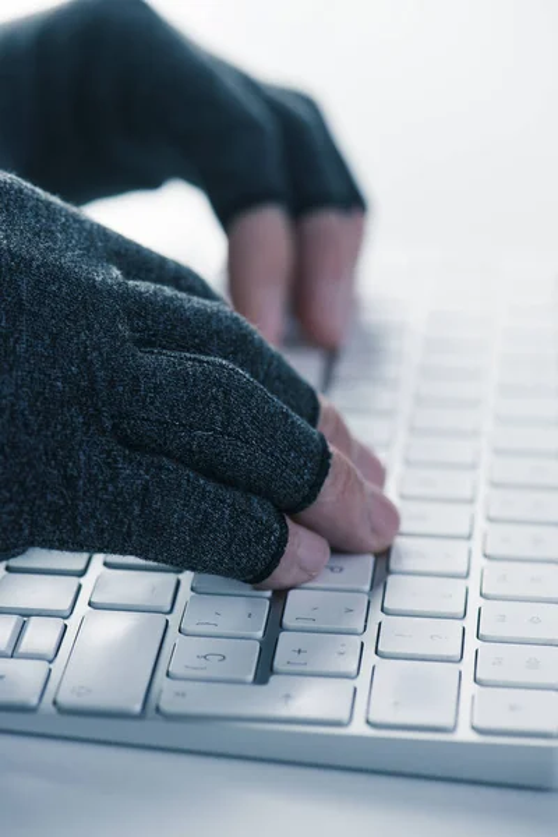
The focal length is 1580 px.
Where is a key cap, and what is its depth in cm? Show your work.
Pixel: (262, 700)
Endpoints: (159, 700), (352, 702)
Size in the image = √((352 − 159)² + (702 − 700)²) = 193 px
Physical size ≈ 3.5 cm
Depth = focal length × physical size / size in the image = 1580 × 3.5 / 193 = 28.7 cm
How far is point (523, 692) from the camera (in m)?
0.285
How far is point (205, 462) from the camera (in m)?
0.307
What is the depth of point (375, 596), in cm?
31.1
